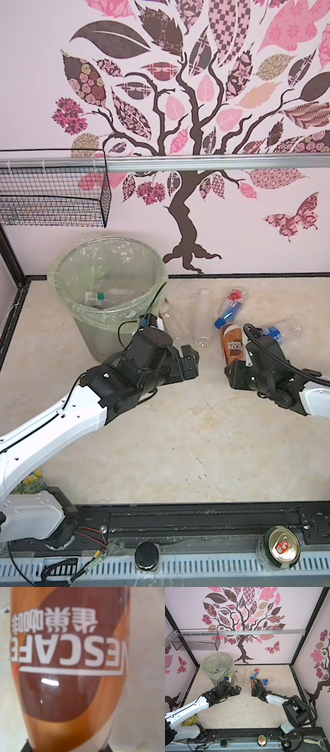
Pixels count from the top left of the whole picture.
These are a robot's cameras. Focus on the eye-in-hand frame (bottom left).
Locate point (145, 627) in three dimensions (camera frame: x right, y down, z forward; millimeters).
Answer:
(55, -35, 149)

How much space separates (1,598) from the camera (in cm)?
17.8

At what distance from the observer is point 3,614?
195mm

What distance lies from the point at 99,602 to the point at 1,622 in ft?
0.589

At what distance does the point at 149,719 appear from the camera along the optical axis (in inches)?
5.57

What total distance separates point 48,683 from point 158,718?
114mm

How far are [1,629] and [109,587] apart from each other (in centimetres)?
17.8

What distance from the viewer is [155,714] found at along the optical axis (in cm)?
14.1

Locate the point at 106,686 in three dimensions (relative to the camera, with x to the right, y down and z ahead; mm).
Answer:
(8, 5, 61)

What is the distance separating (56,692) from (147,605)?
5.14 inches

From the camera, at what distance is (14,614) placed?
0.200 ft

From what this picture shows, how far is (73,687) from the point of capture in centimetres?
5.7

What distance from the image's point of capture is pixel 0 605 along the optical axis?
0.191m

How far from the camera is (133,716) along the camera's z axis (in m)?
0.145

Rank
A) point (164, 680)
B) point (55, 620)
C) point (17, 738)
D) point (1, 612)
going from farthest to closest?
point (1, 612), point (17, 738), point (164, 680), point (55, 620)

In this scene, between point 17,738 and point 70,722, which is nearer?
point 70,722

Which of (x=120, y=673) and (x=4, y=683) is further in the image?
(x=4, y=683)

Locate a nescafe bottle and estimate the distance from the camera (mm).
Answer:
[67, 643], 54 mm
